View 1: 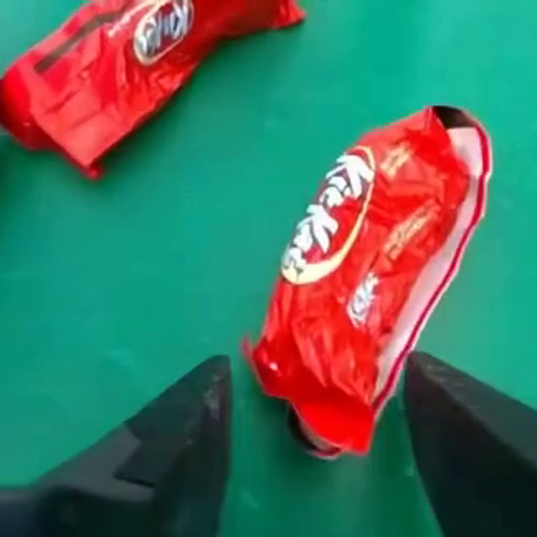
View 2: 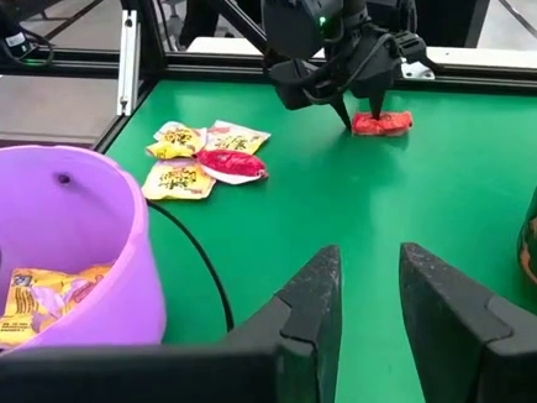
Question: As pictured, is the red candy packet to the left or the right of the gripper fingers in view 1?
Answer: right

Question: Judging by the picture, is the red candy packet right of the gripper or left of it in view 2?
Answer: right

